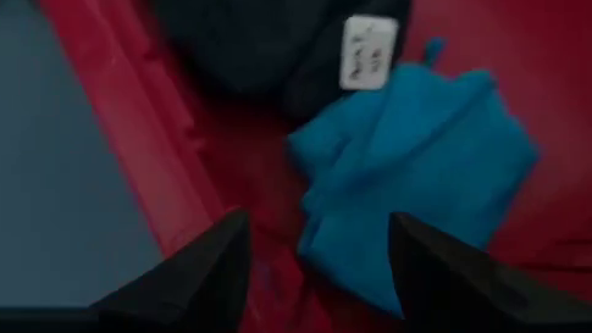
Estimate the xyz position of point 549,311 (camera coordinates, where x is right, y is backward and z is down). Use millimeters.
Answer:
(38, -61, 22)

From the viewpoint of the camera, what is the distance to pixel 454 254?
0.266ft

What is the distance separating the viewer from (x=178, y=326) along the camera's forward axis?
57mm

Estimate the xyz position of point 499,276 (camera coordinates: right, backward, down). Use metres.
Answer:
(0.036, -0.072, 0.019)

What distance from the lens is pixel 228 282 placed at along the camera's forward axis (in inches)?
3.37

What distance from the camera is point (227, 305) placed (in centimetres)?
8.6

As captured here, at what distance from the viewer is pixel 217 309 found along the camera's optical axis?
78 mm

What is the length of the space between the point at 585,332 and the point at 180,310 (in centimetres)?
5.3

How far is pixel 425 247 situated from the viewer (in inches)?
3.38

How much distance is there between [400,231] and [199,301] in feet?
0.18

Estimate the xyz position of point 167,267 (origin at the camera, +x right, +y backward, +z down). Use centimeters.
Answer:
(-2.3, -7.1, 1.8)

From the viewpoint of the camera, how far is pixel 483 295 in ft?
0.22

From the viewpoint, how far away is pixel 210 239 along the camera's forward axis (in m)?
0.09

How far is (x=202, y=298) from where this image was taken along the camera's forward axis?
6.7 cm
